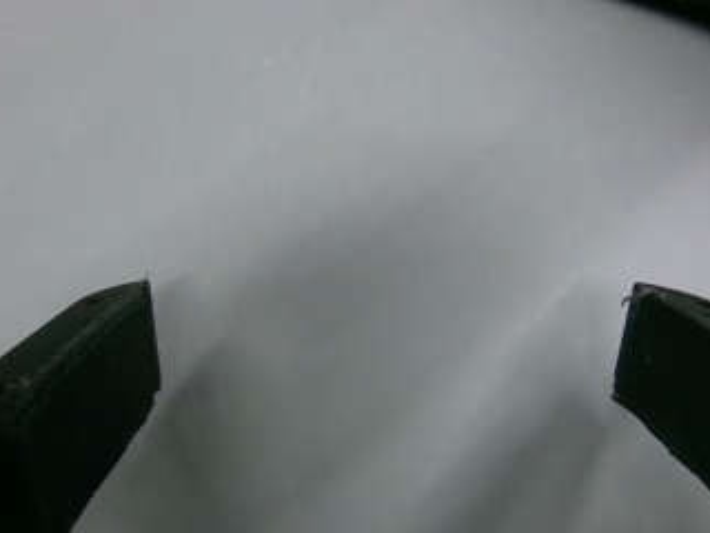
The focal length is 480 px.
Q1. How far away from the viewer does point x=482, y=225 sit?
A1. It's 13.1 cm away.

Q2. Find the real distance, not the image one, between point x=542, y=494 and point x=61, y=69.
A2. They're about 18.0 cm apart.

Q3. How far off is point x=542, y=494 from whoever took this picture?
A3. Roughly 10.6 cm.

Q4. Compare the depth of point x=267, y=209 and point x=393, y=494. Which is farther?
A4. The farther one is point x=267, y=209.

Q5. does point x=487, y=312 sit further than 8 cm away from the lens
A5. Yes.

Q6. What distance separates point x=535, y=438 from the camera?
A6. The camera is 11.0 cm from point x=535, y=438.

